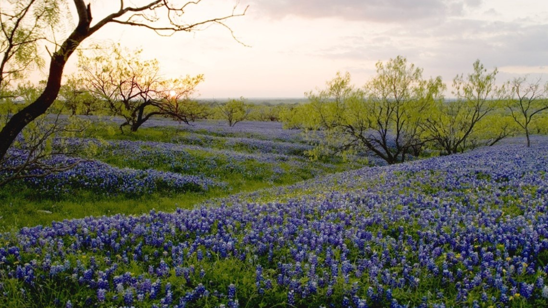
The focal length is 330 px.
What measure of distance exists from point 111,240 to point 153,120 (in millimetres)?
50960

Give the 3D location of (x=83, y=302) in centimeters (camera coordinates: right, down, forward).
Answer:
(-228, 178, 391)

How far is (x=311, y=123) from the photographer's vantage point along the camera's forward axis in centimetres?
2670

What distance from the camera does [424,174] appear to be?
11430 mm

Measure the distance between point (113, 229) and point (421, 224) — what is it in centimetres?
571

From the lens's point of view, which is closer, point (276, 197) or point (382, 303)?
point (382, 303)

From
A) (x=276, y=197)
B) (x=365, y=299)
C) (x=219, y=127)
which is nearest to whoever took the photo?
(x=365, y=299)

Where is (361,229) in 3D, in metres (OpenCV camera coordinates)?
(1.60, 1.39, 6.01)

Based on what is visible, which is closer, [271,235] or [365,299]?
[365,299]

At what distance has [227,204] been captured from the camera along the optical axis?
31.9 ft

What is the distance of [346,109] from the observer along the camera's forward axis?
79.2 ft

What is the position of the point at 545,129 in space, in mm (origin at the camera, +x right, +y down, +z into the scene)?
(48110, -4424, 57875)

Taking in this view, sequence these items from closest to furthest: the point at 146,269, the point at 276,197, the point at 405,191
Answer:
the point at 146,269 → the point at 405,191 → the point at 276,197

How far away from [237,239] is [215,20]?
184 inches

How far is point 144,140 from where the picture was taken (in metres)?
27.5

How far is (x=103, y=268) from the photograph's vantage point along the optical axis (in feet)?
15.2

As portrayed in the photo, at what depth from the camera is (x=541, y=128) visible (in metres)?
59.0

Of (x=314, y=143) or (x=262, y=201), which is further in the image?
(x=314, y=143)

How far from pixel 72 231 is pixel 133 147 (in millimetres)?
16962

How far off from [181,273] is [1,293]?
216 centimetres

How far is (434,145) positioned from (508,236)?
90.6ft

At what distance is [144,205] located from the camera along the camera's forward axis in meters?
13.0

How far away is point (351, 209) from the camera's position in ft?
23.2
